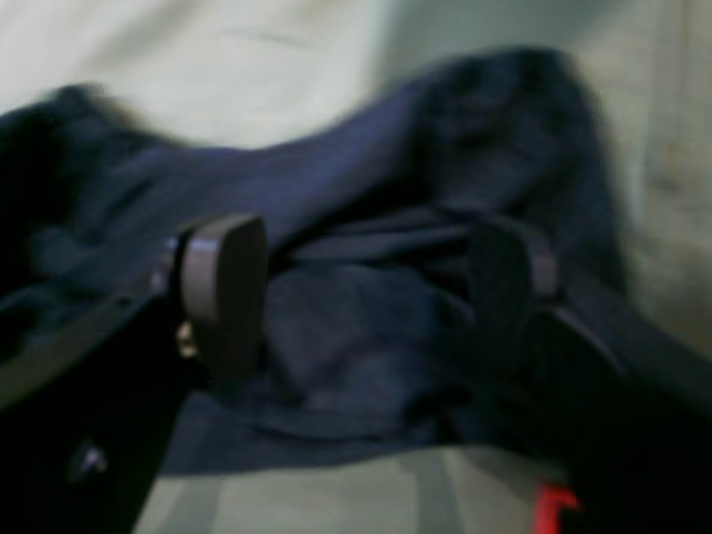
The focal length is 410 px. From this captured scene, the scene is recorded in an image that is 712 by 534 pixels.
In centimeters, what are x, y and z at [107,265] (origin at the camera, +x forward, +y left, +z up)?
(18.8, 11.4, 0.0)

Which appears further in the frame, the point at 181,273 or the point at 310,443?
the point at 310,443

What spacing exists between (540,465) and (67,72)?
31.8 centimetres

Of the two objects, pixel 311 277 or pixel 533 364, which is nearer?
pixel 533 364

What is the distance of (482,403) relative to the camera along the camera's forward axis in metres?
0.15

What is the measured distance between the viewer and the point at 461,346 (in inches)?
5.97

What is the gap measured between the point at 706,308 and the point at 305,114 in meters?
0.20

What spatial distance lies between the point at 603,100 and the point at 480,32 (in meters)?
0.07

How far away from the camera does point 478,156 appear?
160 millimetres

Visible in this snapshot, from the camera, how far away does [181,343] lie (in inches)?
3.18

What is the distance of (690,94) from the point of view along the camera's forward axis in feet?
0.55

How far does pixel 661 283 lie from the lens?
0.16 meters

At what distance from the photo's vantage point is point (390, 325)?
0.16 m

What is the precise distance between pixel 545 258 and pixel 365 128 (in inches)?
4.32

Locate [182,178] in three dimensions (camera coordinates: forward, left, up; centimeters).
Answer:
(18.9, 8.0, 4.1)

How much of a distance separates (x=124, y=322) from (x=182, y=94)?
0.20 meters

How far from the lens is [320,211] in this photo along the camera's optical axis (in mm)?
163

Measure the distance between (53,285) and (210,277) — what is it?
0.16m

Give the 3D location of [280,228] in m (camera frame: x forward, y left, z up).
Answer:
(0.166, 0.031, 0.016)

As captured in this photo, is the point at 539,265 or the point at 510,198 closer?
the point at 539,265

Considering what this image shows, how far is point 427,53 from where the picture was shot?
19.5 centimetres
